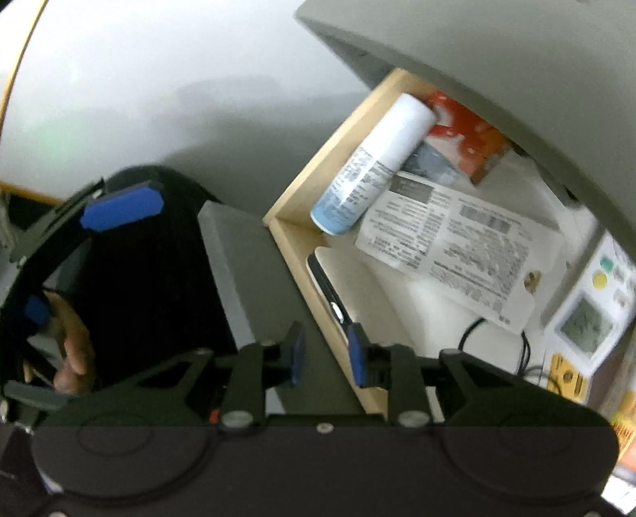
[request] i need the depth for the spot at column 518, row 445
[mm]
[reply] Estimated at 39 mm.
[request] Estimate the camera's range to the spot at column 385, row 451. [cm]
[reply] Roughly 4.5 cm from the viewpoint.
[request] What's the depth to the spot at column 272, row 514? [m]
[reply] It's about 0.032 m away.
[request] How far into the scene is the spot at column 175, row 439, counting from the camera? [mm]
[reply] Roughly 45 mm from the viewpoint.
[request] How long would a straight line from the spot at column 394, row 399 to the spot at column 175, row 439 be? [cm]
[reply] I'd say 5.0 cm.
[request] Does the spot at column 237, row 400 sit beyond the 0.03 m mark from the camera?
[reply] Yes
